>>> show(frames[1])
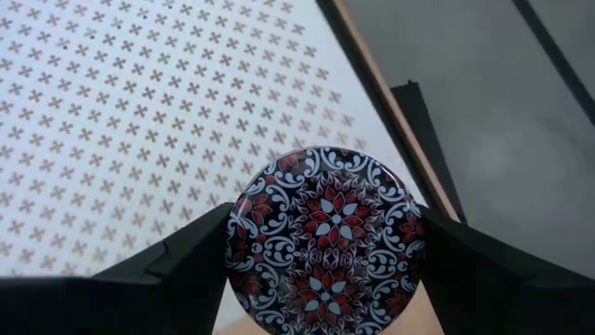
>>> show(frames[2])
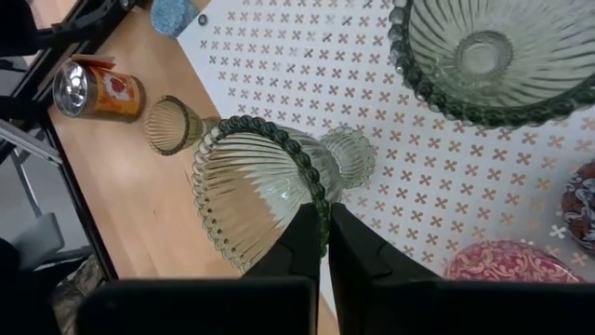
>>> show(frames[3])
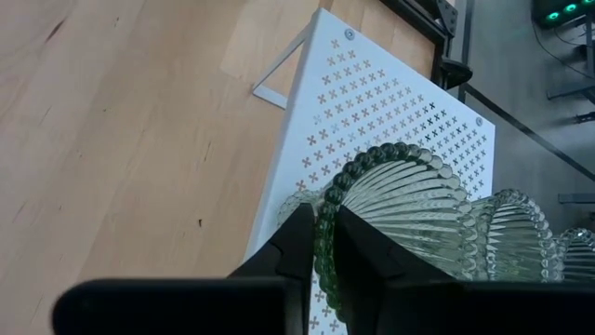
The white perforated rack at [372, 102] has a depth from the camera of 9.4 inches.
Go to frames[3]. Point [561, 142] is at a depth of 96.9 inches.
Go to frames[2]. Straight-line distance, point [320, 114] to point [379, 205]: 2.8 inches.
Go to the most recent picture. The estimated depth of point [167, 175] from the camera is 11.9 inches.
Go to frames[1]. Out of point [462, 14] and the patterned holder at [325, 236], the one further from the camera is point [462, 14].
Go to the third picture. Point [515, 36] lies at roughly 91.9 inches from the camera.
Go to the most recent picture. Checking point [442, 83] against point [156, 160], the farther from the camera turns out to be point [442, 83].
